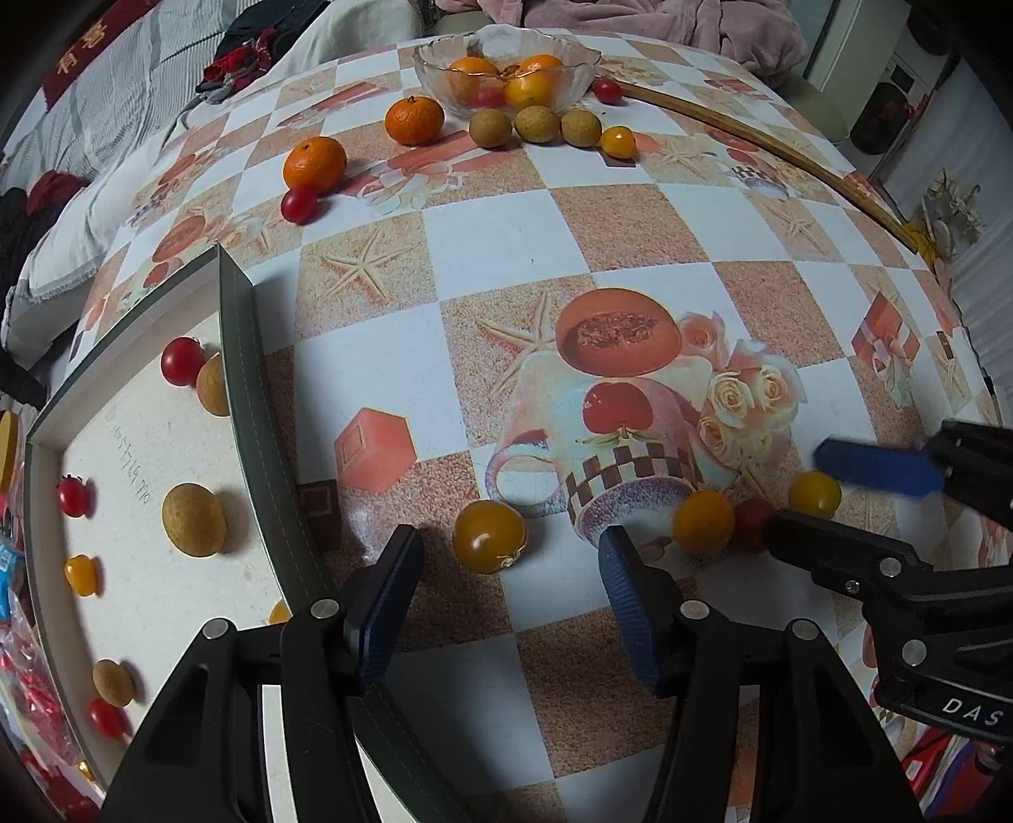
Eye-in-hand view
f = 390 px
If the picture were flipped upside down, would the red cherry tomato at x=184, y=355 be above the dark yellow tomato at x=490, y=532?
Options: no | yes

no

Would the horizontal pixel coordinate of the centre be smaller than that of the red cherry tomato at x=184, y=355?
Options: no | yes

no

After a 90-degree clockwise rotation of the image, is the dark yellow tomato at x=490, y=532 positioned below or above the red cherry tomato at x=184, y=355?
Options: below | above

below

